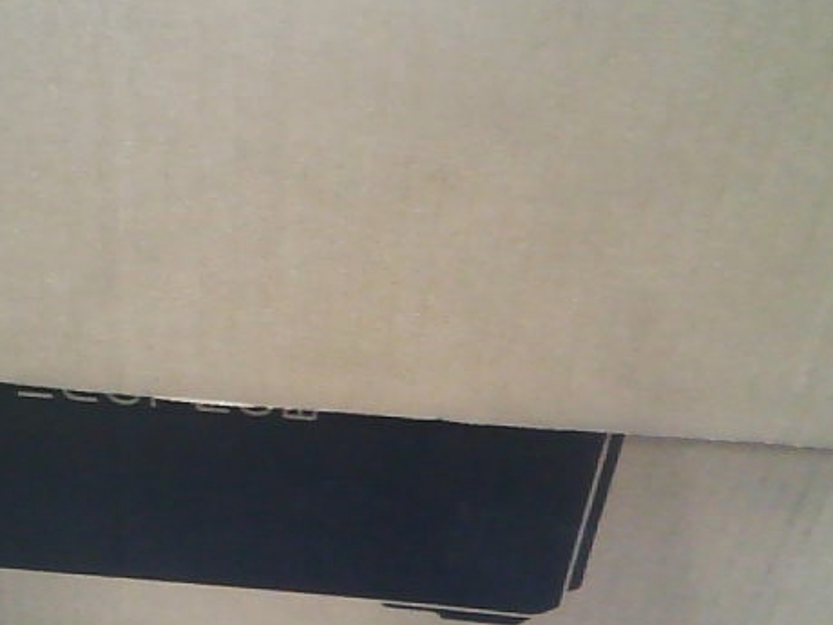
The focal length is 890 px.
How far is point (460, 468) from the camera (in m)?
0.25
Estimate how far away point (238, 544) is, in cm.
27.3
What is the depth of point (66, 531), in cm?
27.3
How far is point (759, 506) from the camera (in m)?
0.26
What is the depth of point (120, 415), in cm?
25.0
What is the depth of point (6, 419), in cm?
25.2
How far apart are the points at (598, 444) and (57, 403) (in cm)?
15.2
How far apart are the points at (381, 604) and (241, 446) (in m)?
0.07
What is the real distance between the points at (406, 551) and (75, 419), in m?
0.10
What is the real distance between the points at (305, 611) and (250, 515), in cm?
4.0
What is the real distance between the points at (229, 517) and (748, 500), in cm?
15.1
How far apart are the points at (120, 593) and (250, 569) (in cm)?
4.4
